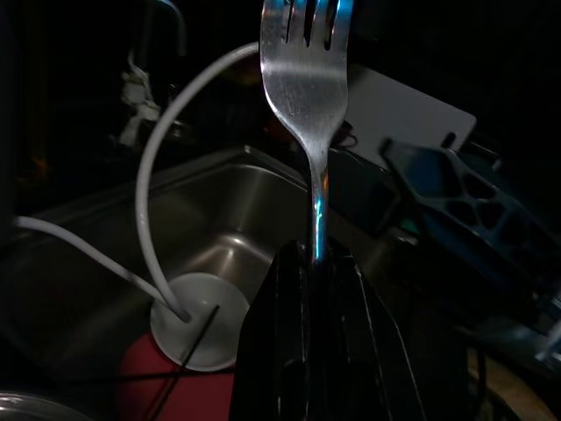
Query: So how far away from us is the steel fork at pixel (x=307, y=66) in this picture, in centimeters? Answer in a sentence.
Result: I'd estimate 11.2 centimeters.
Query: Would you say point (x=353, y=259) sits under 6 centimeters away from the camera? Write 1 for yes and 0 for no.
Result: 0
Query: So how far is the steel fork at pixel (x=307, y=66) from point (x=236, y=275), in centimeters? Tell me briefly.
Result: Roughly 56.6 centimeters.
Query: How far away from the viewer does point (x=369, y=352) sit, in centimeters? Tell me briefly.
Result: Estimated at 6.6 centimeters.
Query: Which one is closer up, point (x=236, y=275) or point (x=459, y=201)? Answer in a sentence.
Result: The closer one is point (x=459, y=201).
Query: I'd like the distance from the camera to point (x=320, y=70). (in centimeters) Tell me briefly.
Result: Estimated at 11.3 centimeters.
